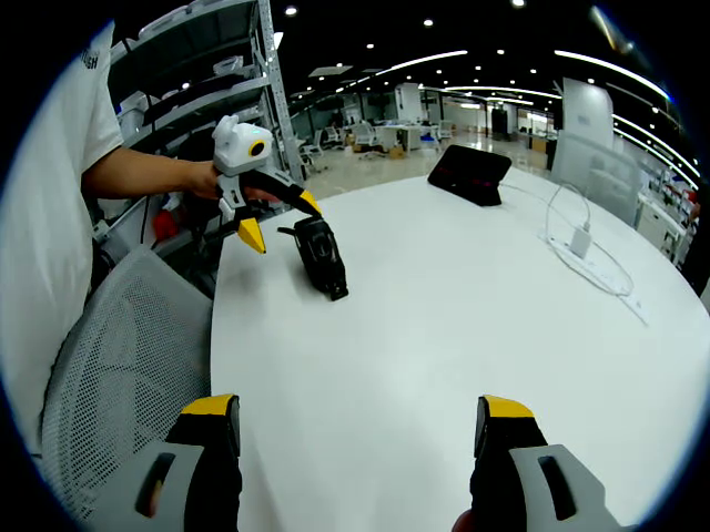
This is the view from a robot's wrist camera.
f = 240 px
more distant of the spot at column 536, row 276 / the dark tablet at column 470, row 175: the dark tablet at column 470, row 175
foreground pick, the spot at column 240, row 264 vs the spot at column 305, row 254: the spot at column 305, row 254
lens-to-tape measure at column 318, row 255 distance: 287 mm
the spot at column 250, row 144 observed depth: 243 mm
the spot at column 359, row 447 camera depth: 155 mm
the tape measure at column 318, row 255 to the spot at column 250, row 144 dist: 178 mm
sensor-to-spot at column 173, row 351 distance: 221 mm
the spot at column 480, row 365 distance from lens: 194 mm
